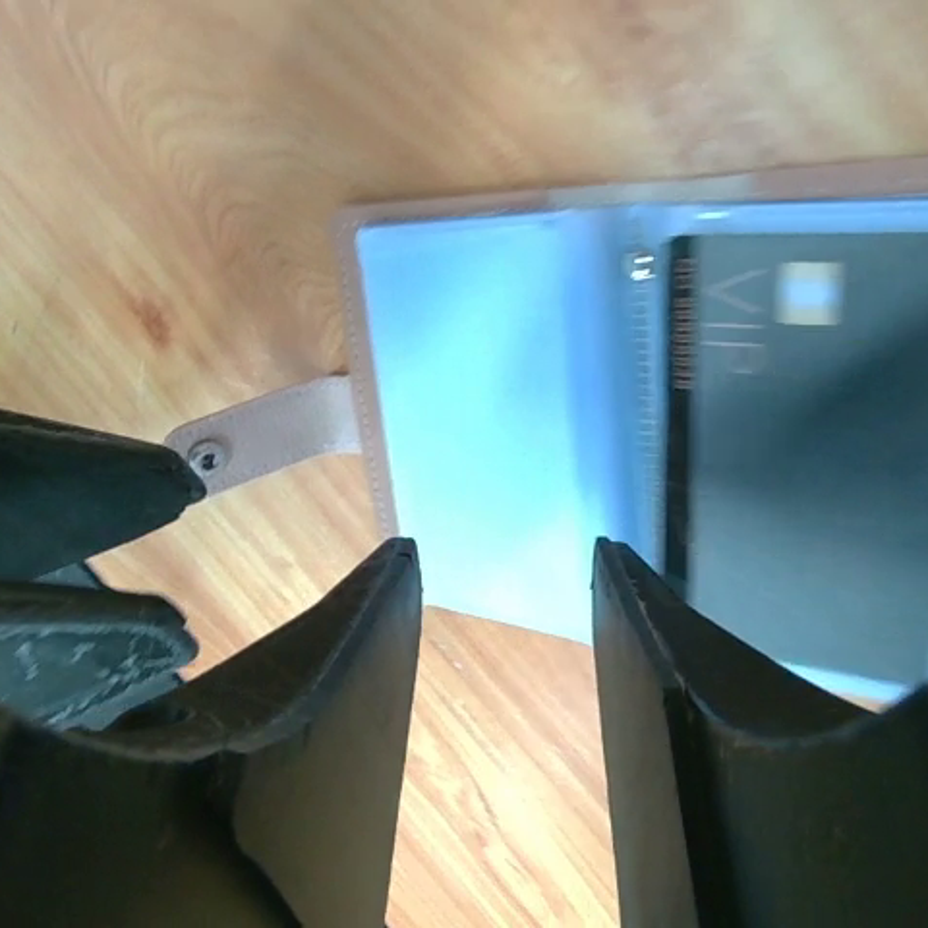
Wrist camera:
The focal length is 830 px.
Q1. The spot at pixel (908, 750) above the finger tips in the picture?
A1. no

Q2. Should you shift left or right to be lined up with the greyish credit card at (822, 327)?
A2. right

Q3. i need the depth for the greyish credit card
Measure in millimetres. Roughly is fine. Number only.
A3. 146

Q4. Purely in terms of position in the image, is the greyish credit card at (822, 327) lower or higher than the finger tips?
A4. higher

